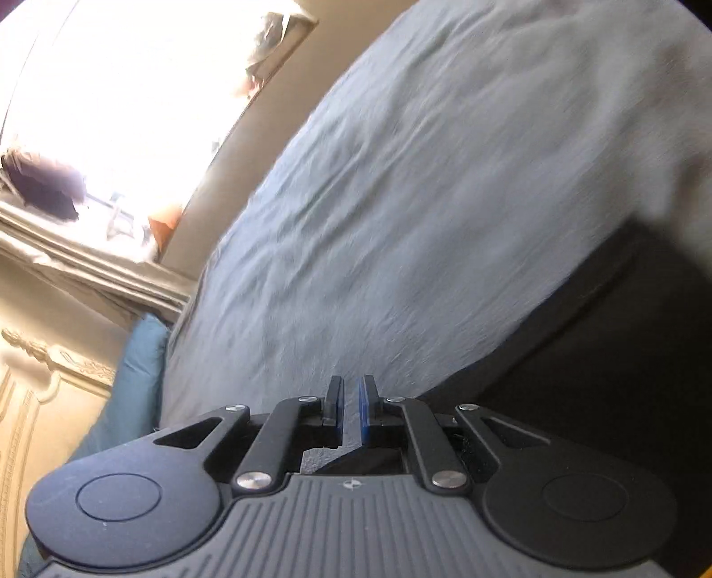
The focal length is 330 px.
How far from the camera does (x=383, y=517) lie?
0.047m

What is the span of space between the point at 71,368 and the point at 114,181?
132.9 cm

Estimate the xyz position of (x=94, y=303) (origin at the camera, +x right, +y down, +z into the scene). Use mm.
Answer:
(-1281, 56, 1271)

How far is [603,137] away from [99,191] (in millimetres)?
2540

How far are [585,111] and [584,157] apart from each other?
0.046 meters

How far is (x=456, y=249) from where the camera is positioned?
0.705ft

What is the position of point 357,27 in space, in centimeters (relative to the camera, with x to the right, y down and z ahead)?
(0.8, -107.5, 106.4)

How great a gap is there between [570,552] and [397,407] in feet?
0.226

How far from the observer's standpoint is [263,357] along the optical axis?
14.59 inches

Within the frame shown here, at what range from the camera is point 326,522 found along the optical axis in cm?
4.5

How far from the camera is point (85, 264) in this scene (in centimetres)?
120.2

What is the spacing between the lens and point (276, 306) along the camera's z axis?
39.8 centimetres

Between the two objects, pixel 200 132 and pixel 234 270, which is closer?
pixel 234 270

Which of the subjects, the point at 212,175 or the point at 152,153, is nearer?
the point at 212,175

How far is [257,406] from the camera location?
33.8 centimetres

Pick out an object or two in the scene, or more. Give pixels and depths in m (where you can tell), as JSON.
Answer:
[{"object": "bright window", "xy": [109, 88]}, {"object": "blue pillow", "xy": [136, 378], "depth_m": 0.798}, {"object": "bed", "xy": [400, 177], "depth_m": 0.304}, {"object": "black garment", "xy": [601, 356], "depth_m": 0.112}]

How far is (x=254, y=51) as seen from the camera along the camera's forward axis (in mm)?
1210

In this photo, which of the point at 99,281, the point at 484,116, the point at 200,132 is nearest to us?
the point at 484,116
